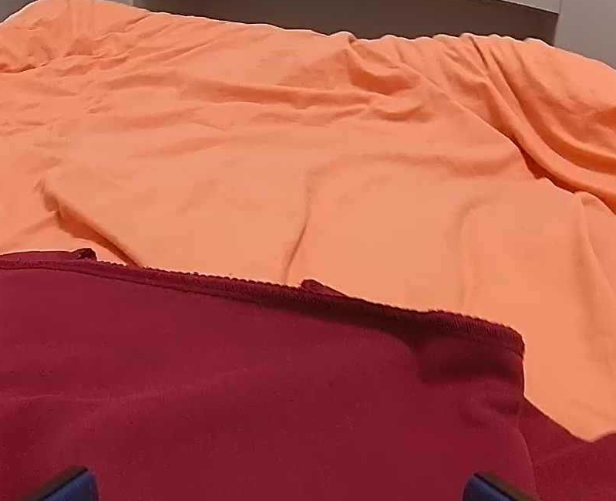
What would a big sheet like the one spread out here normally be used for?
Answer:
It is normally used to cover a bed or other furniture.
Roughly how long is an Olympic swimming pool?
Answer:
50 metres
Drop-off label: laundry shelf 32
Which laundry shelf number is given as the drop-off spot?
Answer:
The drop-off spot is laundry shelf 32.
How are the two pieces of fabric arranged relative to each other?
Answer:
The dark red fabric is lying on top of the orange cloth.
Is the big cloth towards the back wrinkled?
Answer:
Yes, it's wrinkled.
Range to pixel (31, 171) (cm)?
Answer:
around 51.2 cm
